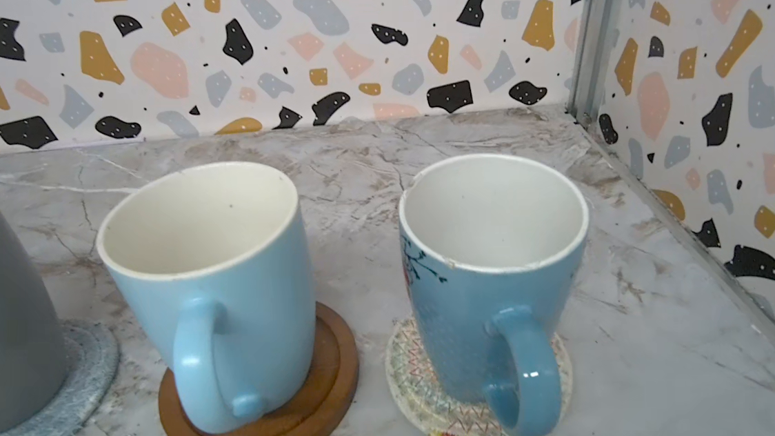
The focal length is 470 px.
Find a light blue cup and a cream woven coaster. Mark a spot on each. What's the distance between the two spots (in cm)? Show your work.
Light blue cup: at (201, 243), depth ≈ 24.3 cm
Cream woven coaster: at (463, 428), depth ≈ 23.8 cm
Offset across the image ≈ 16.2 cm
Depth offset = 24.3 − 23.8 = 0.5 cm
Total distance = √(offset across the image² + depth offset²) = √(16.2² + 0.5²) = 16.2 cm
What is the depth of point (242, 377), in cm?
21.2
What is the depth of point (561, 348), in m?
0.28
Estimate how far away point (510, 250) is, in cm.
25.3
